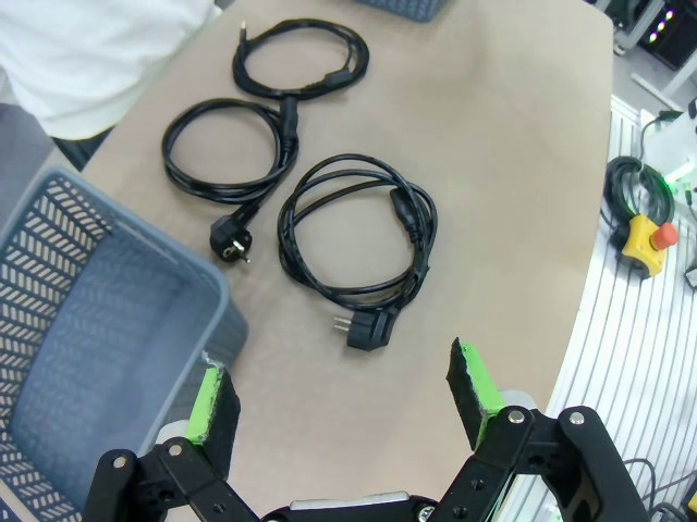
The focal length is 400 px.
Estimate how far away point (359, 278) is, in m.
0.382
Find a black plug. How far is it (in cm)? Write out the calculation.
Position in the image: (368, 328)
Opposite edges: (366, 311), (371, 349)
Size in pixels = √((371 − 366)² + (349 − 311)²) = 38 px
Actual size ≈ 3.3 cm
Depth = focal length × actual size ÷ size in pixels = 400 × 3.3 ÷ 38 = 34.7 cm
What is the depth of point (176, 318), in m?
0.359
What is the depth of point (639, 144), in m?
0.643
